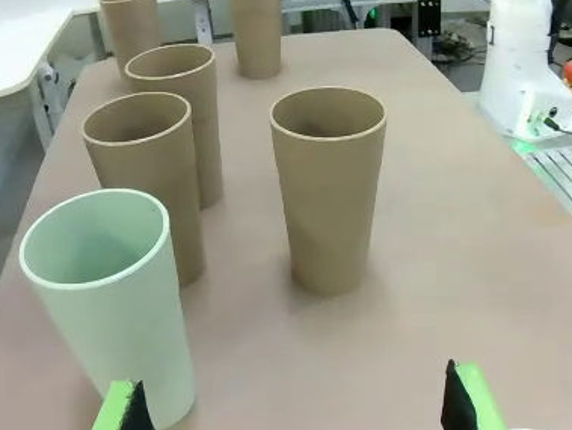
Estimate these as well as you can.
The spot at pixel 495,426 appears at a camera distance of 0.10 m.
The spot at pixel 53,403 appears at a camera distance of 0.38 m.
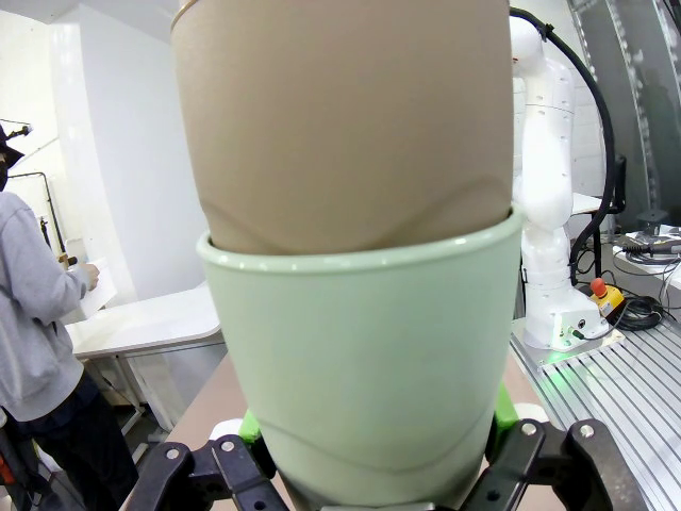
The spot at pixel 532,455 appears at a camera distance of 0.08 m.
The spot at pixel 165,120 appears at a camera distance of 2.45 m.
